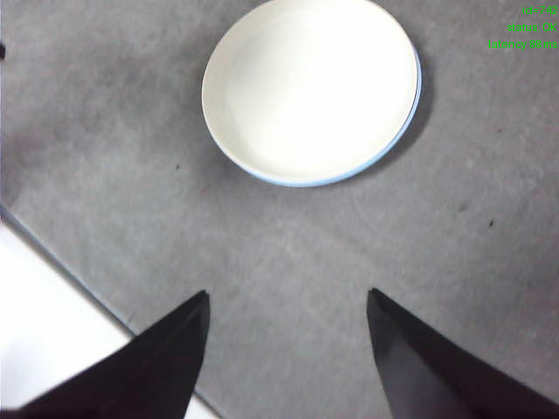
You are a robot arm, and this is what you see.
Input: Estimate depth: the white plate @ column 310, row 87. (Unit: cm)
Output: 40 centimetres
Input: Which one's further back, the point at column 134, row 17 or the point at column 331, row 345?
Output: The point at column 134, row 17
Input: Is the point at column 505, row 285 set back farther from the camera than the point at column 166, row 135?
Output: No
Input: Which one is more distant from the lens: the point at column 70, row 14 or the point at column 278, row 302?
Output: The point at column 70, row 14
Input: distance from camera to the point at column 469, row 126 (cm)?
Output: 35 centimetres
